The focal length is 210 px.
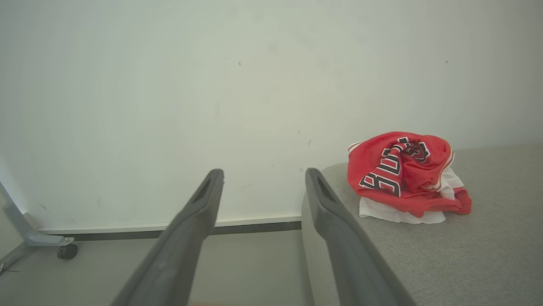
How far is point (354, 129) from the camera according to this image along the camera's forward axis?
624mm

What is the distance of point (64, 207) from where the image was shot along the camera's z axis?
780mm

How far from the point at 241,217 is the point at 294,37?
23.67 inches

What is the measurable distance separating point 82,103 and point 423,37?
0.989 meters

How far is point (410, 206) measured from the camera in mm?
274

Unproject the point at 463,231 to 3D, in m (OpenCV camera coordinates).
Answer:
(0.261, 0.083, 0.269)

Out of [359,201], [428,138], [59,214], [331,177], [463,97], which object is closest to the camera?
[428,138]

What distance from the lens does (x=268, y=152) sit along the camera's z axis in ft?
2.181

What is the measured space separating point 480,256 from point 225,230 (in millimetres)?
722

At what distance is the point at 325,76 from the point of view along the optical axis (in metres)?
0.564

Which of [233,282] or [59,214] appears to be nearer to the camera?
[233,282]

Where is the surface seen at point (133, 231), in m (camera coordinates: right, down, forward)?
(-0.547, 0.243, 0.809)

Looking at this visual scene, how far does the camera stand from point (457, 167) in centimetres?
40.2

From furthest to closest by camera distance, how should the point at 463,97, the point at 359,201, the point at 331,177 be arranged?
the point at 463,97 > the point at 331,177 > the point at 359,201

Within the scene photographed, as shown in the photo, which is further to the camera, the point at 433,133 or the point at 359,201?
the point at 433,133

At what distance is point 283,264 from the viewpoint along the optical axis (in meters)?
0.672

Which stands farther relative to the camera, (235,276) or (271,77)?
(235,276)

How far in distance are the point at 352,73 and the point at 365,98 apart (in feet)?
0.266

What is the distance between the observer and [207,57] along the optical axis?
1.811ft

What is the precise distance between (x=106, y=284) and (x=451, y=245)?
92.6 cm

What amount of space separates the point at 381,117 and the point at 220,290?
2.319 feet

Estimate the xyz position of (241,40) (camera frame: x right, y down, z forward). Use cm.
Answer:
(-7.9, -33.9, 53.3)

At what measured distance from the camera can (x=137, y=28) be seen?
20.64 inches
